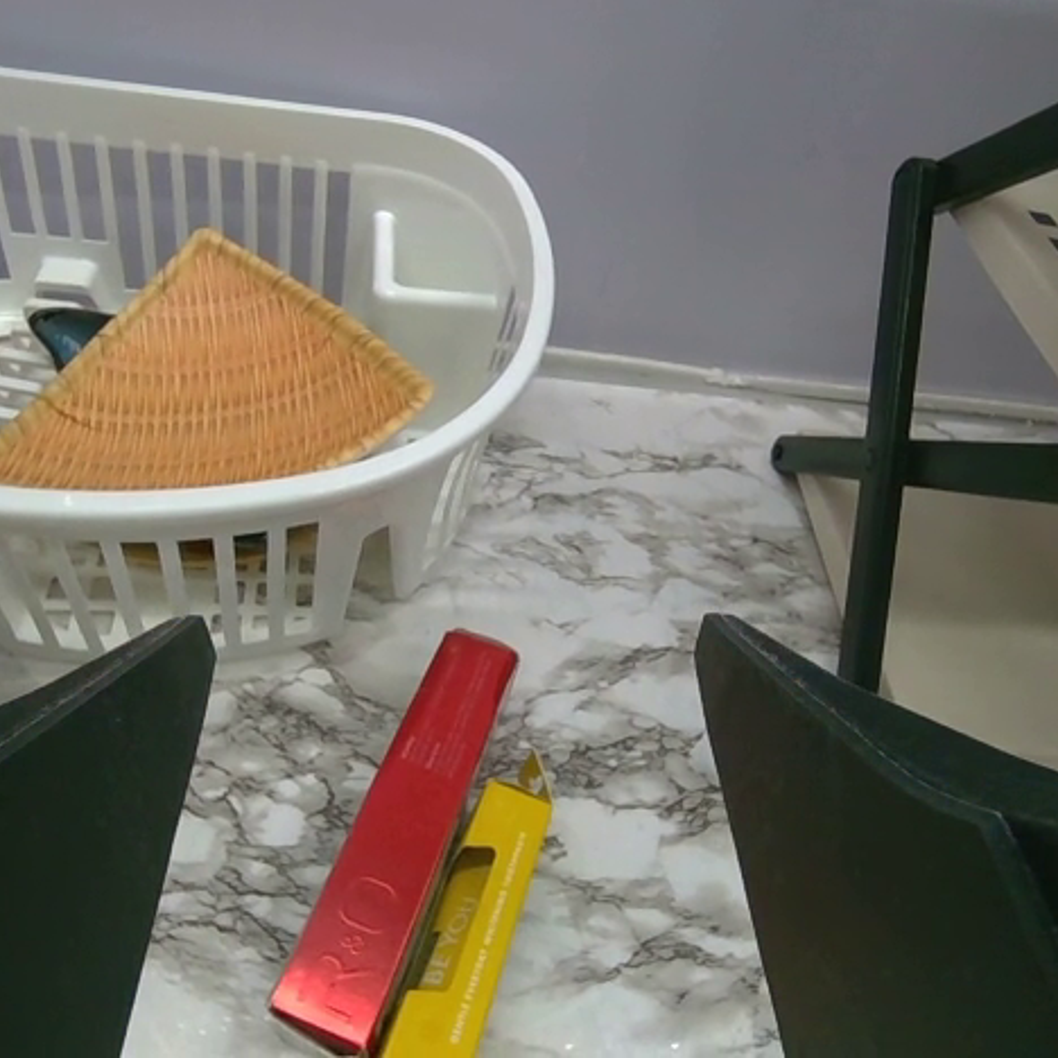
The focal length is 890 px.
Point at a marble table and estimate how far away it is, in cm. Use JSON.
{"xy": [661, 541], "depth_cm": 56.8}
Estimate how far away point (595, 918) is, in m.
0.410
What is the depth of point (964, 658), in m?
0.508
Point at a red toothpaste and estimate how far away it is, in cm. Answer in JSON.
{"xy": [405, 866], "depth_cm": 36.5}
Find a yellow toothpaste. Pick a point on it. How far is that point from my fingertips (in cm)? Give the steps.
Where the fingertips would meet: at (447, 638), depth: about 14.9 cm
Yellow toothpaste: at (480, 905), depth: about 36.9 cm
Forward = object depth - fingertip depth = 36.9 - 14.9 = 22.0 cm
Right of the fingertips: about 0.4 cm
Down from the fingertips: about 14.0 cm
Distance = sqrt(forward^2 + right^2 + down^2) = sqrt(22.0^2 + 0.4^2 + 14.0^2) = 26.1 cm
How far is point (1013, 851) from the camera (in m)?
0.062
